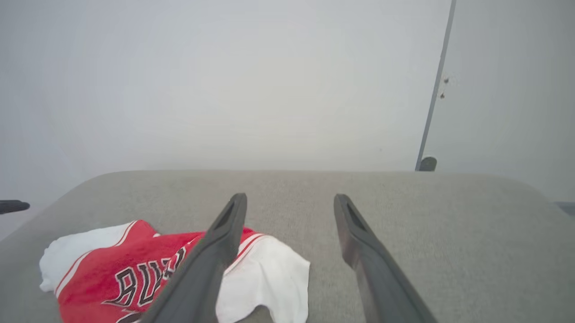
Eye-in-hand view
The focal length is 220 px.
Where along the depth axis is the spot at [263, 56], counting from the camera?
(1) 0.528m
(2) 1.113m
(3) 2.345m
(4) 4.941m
1
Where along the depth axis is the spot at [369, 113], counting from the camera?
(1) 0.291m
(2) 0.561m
2
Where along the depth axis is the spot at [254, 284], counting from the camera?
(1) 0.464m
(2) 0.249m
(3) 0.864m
2
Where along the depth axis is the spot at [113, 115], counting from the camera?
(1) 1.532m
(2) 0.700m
2
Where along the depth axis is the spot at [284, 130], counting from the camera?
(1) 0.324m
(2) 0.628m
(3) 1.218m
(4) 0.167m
2
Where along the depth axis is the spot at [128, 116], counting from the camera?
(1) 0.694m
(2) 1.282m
1
